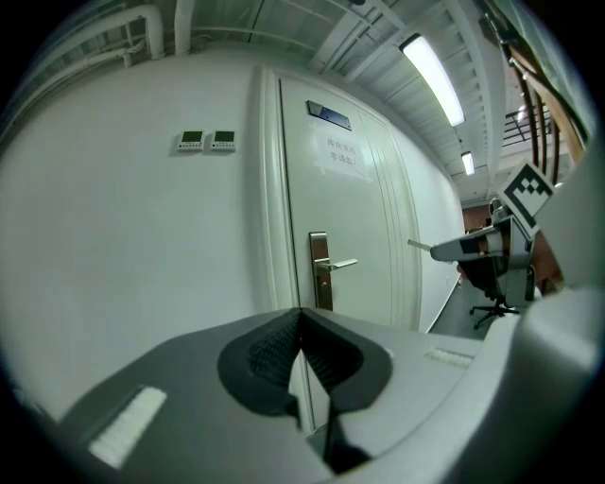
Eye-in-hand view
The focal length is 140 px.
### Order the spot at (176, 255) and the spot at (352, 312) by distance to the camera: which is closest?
The spot at (176, 255) sits closer.

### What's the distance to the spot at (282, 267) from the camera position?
Roughly 43.6 centimetres.

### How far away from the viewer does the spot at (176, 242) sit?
Around 32.0 centimetres.

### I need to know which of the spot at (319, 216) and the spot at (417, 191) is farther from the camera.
It would be the spot at (417, 191).

